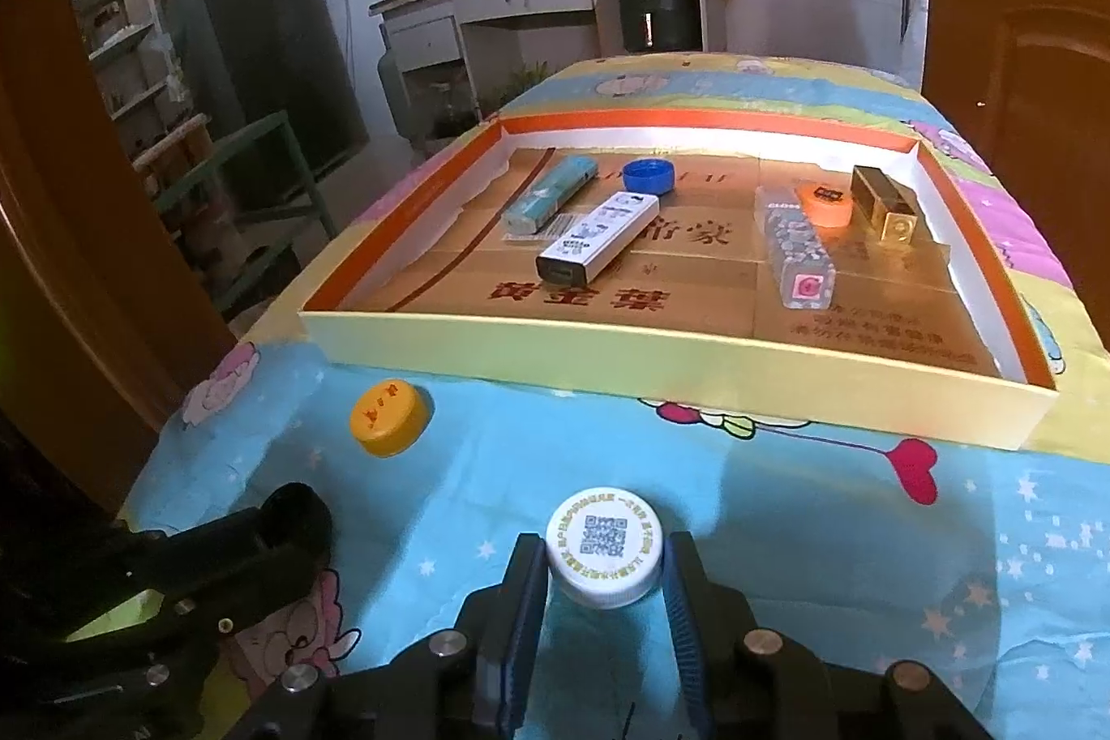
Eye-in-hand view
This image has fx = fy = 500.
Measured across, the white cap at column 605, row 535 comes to 3cm.
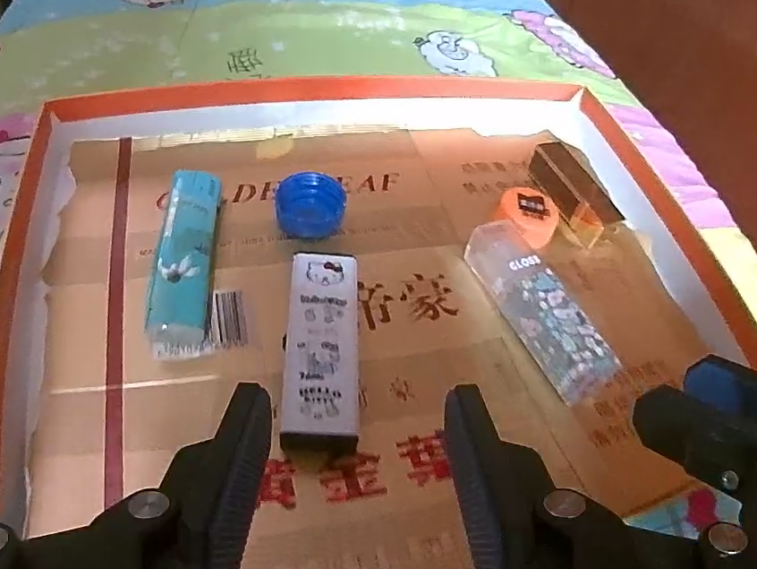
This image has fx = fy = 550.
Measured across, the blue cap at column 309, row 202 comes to 3cm.
